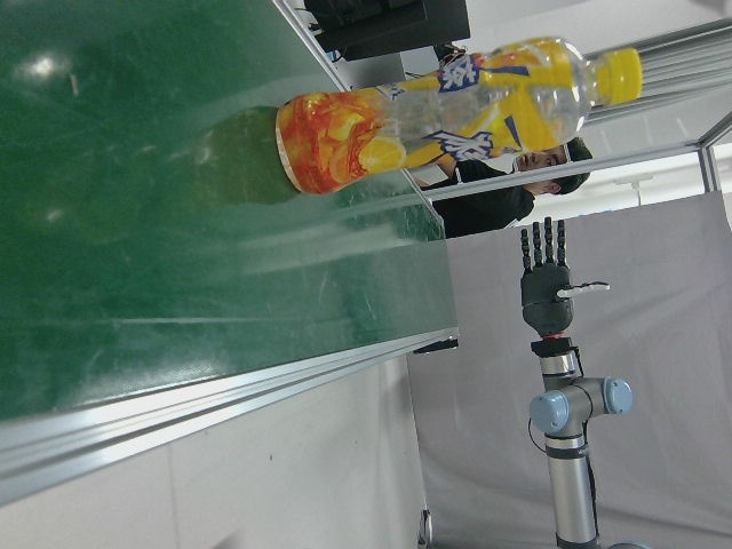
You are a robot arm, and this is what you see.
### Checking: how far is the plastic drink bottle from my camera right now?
31 centimetres

